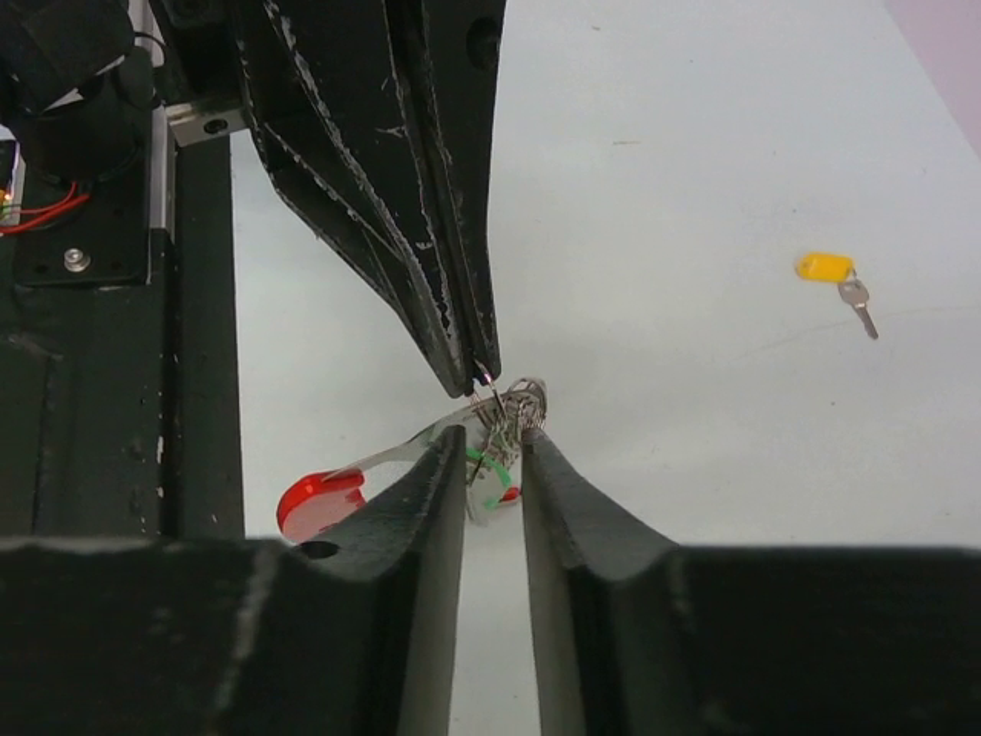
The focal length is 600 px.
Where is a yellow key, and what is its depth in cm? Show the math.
Pixel: (819, 267)
Endpoints: (798, 264), (853, 270)
Apparent span = √((853 − 798)² + (270 − 264)²) = 55 px
True span ≈ 4.6 cm
Depth = focal length × true span / apparent span = 600 × 4.6 / 55 = 50.2 cm
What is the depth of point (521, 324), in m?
0.418
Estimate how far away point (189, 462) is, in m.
0.343
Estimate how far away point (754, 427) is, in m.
0.422
